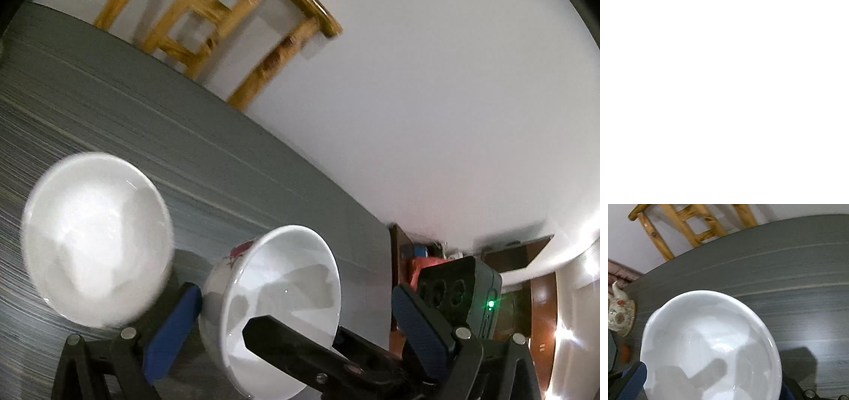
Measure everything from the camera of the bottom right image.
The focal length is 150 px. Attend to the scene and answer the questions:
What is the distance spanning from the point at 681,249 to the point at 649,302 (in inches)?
16.28

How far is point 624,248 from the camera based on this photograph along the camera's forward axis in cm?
64.6

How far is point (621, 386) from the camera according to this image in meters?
0.059

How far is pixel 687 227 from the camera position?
0.451 m

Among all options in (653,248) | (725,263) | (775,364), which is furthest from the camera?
(653,248)

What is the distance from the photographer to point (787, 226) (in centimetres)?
25.1

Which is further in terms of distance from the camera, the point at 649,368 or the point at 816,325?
the point at 816,325

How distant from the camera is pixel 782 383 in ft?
0.265

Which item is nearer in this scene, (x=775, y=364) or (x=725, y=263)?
(x=775, y=364)

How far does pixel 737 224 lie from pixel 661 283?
14.82 inches

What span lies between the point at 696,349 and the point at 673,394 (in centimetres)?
5.4

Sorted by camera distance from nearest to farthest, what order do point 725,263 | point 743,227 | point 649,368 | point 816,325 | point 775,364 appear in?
point 775,364, point 649,368, point 816,325, point 725,263, point 743,227

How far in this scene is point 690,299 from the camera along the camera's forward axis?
4.69 inches

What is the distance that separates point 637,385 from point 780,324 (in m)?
0.191

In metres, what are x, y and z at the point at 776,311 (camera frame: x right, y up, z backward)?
(0.072, -0.012, -0.213)

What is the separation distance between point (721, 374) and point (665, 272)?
1.162 ft

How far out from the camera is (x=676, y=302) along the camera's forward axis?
120 mm

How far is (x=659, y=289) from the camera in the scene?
1.256ft

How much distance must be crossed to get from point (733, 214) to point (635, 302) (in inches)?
19.03

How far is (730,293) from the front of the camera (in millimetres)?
262

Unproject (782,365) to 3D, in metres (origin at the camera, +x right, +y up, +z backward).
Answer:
(0.078, -0.085, -0.180)

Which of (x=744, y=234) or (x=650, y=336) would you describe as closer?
(x=650, y=336)

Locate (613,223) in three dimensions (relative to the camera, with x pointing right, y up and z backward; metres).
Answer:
(-0.499, 0.394, -0.449)
